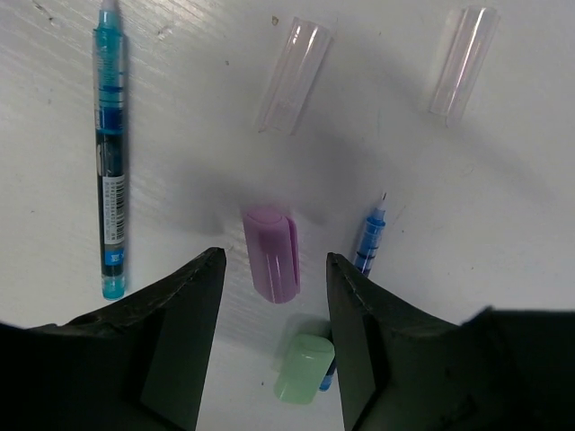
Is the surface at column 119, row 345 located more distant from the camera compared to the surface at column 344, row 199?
no
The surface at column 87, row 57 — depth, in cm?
Around 12.3 cm.
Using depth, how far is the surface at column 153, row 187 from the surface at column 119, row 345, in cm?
Somewhere around 9.6 cm.
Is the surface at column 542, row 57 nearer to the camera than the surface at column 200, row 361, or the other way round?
The surface at column 200, row 361 is the nearer one.
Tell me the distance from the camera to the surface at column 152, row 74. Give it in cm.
12.8 cm.
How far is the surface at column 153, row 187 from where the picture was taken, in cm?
About 14.6 cm from the camera.
